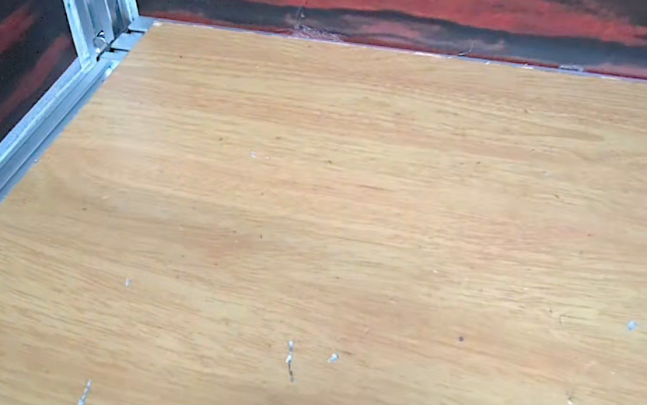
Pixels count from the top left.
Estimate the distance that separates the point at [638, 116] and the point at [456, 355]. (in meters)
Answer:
As the crow flies, the point at [638, 116] to the point at [456, 355] is 0.216 meters.
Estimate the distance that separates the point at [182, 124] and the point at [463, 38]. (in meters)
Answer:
As the crow flies, the point at [182, 124] to the point at [463, 38] is 0.208 meters.
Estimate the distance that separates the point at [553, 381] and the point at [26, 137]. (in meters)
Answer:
As the crow flies, the point at [553, 381] to the point at [26, 137] is 0.311 meters.
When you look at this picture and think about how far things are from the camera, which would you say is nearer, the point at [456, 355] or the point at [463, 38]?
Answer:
Between the point at [456, 355] and the point at [463, 38], the one more in the foreground is the point at [456, 355].
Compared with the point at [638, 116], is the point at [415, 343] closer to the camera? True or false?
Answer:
true
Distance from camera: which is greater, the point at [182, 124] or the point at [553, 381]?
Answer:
Of the pair the point at [182, 124] and the point at [553, 381], the one farther out is the point at [182, 124].
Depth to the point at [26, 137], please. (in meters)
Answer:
Seen from the camera, the point at [26, 137] lies at a depth of 0.314 meters.
